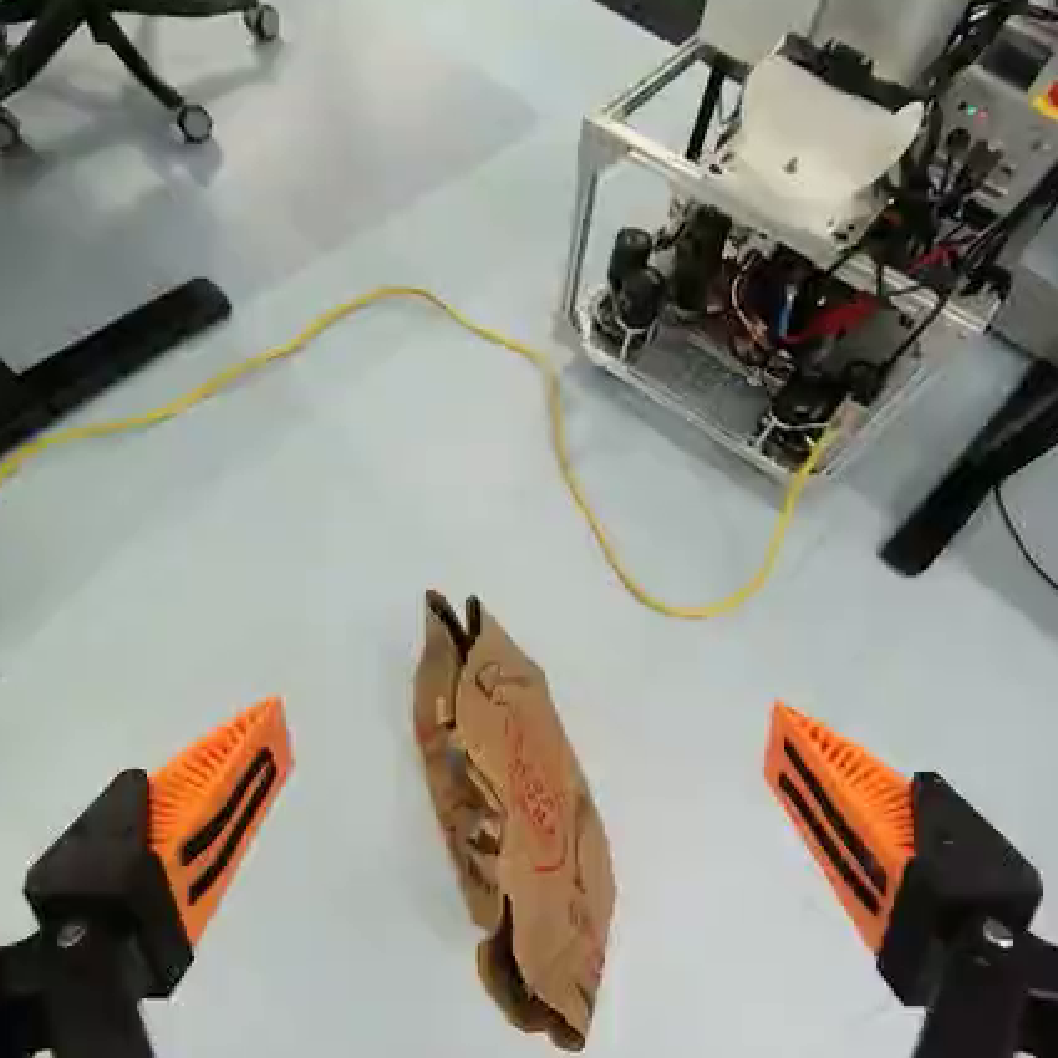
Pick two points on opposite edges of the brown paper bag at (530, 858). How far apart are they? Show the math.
True size ≈ 33.2 cm
Edge pixels: (465, 625), (582, 1044)
Size in pixels = √((582 - 465)² + (1044 - 625)²) = 435 px
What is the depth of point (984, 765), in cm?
85.6
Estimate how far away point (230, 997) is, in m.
0.688
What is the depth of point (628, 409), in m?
1.035
